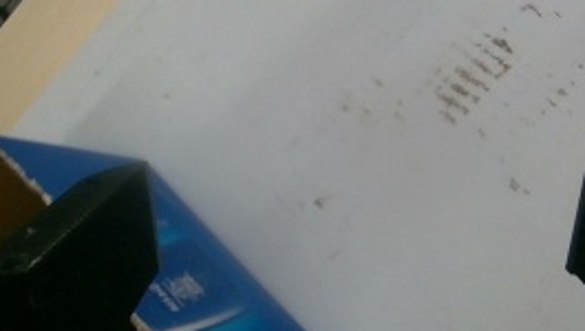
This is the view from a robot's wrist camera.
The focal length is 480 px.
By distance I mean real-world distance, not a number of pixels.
Operator: How far is the point at x=204, y=93 away from the point at x=336, y=51?
Robot: Approx. 0.114 metres
Operator: How far back from the lens is the point at x=204, y=93?
Robot: Approx. 0.398 metres
Operator: How far away does the point at x=444, y=18 sit from the point where this was shot?
Robot: Approx. 0.357 metres
Operator: From this vantage point, how far off is the point at x=385, y=137?
Robot: Approx. 0.363 metres
Operator: Figure out whether the point at x=14, y=76 or the point at x=435, y=223 is nearer the camera.
Robot: The point at x=435, y=223
Operator: How far is the point at x=14, y=76 located from the point at x=385, y=137?
Robot: Approx. 0.352 metres
Operator: the depth at the point at x=336, y=51?
Robot: Approx. 0.375 metres
